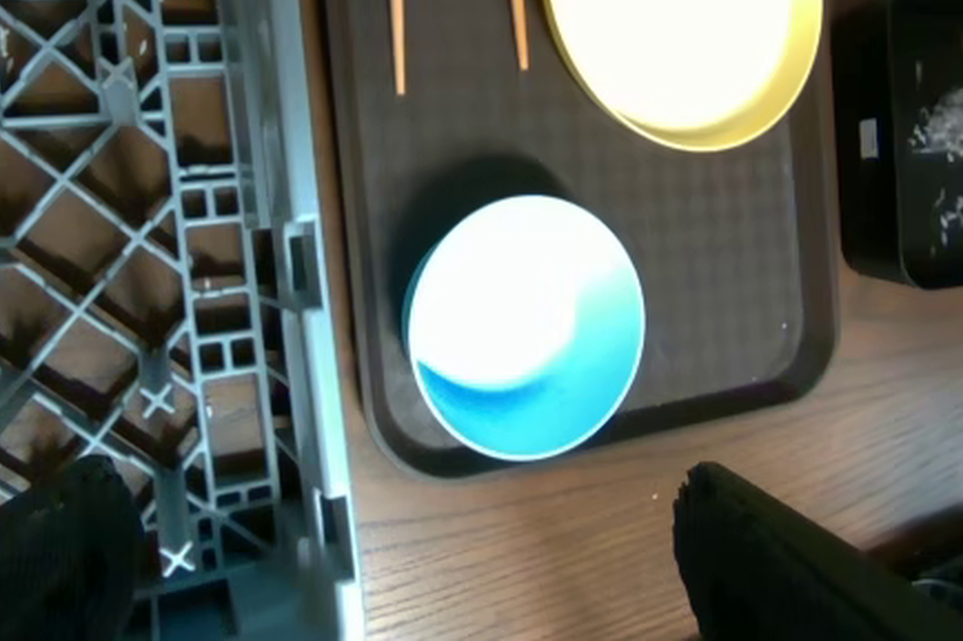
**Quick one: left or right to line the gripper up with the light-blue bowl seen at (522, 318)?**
right

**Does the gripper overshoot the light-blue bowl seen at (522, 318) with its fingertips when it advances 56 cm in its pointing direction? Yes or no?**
yes

